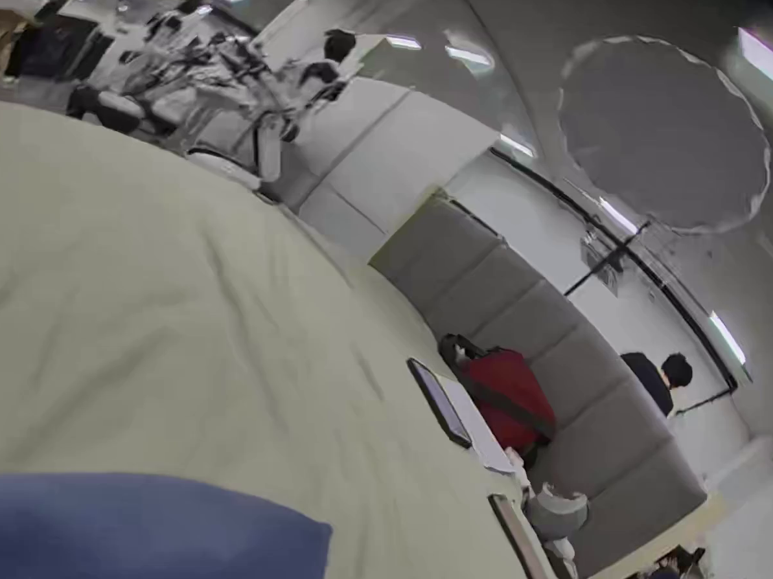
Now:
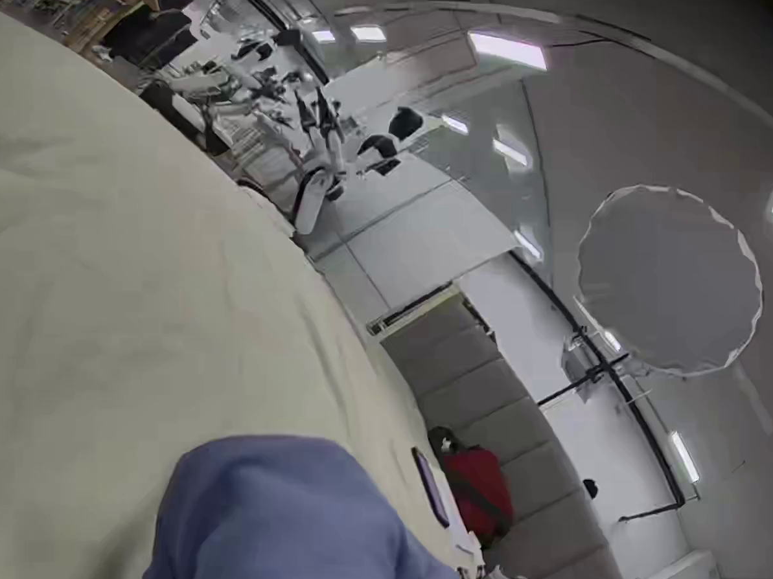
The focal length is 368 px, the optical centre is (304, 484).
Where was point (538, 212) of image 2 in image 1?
[517, 110]
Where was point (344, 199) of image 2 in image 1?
[305, 138]
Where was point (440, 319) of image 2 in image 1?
[427, 220]
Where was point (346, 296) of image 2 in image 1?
[337, 233]
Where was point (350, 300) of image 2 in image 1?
[335, 235]
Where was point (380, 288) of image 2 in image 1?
[369, 215]
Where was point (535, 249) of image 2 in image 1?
[525, 147]
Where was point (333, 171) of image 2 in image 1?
[280, 111]
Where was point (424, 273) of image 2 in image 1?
[408, 188]
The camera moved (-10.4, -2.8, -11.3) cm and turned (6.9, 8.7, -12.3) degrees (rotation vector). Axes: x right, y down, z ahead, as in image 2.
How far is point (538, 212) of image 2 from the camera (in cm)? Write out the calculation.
Same point in image 1: (517, 110)
Lens distortion: too large to triangulate
Depth by eye ≈ 556.0 cm
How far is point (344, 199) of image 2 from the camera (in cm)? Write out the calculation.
Same point in image 1: (305, 138)
Lens distortion: too large to triangulate
Depth by eye ≈ 300.6 cm
